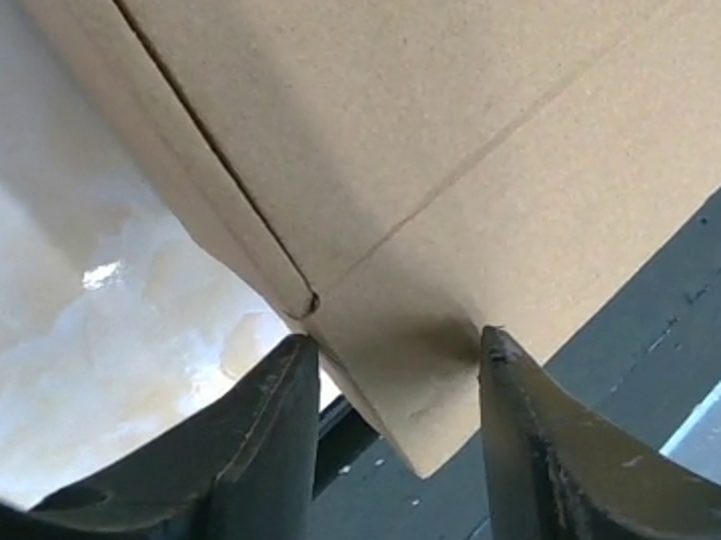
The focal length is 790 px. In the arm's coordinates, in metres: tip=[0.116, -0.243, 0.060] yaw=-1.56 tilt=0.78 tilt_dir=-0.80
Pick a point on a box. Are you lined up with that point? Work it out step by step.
Box: at (433, 37)
Where the gripper would land, going straight down: (397, 349)
Error right in the picture ≈ 0.003 m
Error up in the picture ≈ 0.058 m
Picture right, in the arm's axes = (cos(yaw), sin(yaw)) = (cos(-1.56), sin(-1.56)) = (0.011, -1.000)
Picture up, in the arm's axes = (-sin(yaw), cos(yaw)) = (1.000, 0.011)
Move = error right · picture right + error up · picture up = 0.003 · (0.011, -1.000) + 0.058 · (1.000, 0.011) = (0.058, -0.002) m
New position = tip + move = (0.116, -0.243) + (0.058, -0.002) = (0.174, -0.245) m
Length of the move = √(0.058² + (-0.002)²) = 0.058 m
Lined up (within 0.02 m)? 0.058 ≥ 0.02, so no
